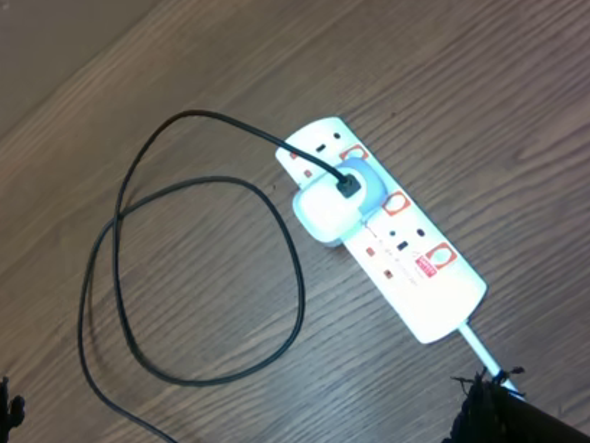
| fingertip distance (the white adapter @ (x=325, y=211)) | 281 millimetres |
